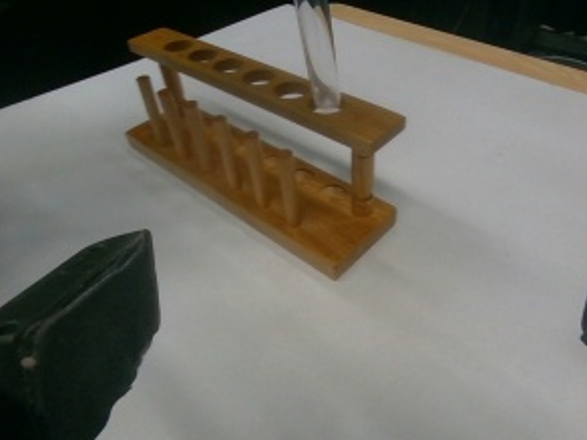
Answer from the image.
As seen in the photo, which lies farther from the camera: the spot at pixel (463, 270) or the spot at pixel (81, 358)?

The spot at pixel (463, 270)

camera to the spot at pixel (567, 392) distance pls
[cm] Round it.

Roughly 21 centimetres

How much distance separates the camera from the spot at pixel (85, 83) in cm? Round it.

Roughly 51 centimetres

